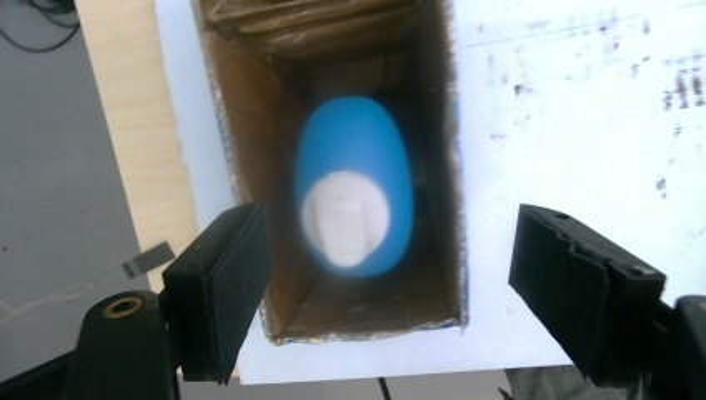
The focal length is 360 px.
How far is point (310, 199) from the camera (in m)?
0.152
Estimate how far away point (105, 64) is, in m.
0.350
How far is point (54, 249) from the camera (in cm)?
112.7
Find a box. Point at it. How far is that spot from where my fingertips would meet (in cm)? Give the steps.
Where the fingertips would meet: pixel (384, 224), depth ≈ 11.4 cm
Box: pixel (297, 54), depth ≈ 24.1 cm
Forward = object depth - fingertip depth = 24.1 - 11.4 = 12.7 cm
Right of the fingertips ≈ -4.7 cm
Down from the fingertips ≈ -10.5 cm
Straight-line distance = sqrt(forward^2 + right^2 + down^2) = sqrt(12.7^2 + (-4.7)^2 + (-10.5)^2) = 17.1 cm
